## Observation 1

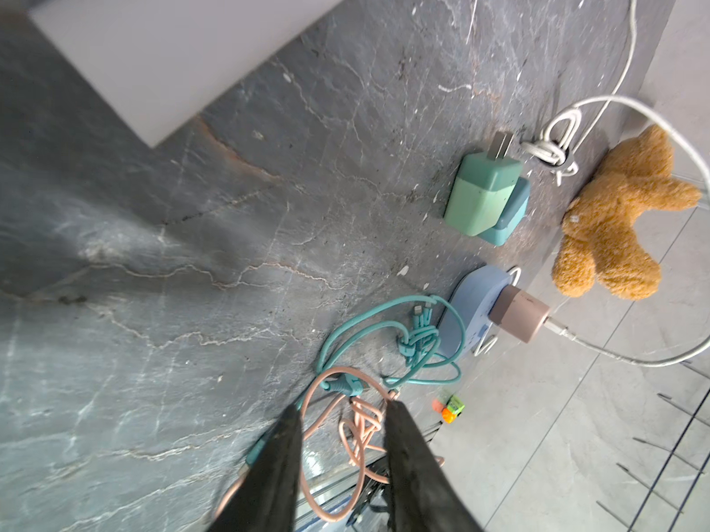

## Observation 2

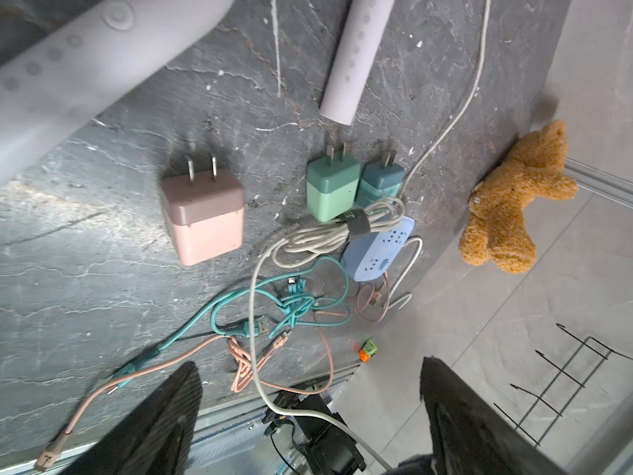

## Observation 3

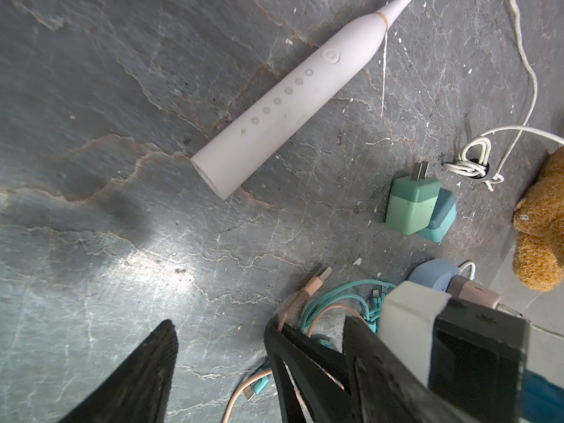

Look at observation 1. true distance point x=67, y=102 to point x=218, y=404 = 12.5 centimeters
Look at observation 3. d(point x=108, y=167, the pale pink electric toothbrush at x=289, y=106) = 8.7 centimeters
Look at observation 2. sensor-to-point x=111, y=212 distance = 14.0 centimeters
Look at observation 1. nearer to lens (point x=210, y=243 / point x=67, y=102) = point x=67, y=102
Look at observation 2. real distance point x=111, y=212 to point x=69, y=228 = 1.9 centimeters
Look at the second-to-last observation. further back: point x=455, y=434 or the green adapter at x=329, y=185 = the green adapter at x=329, y=185
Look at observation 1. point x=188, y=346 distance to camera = 11.4 centimeters
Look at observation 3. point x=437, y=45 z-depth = 21.0 centimeters
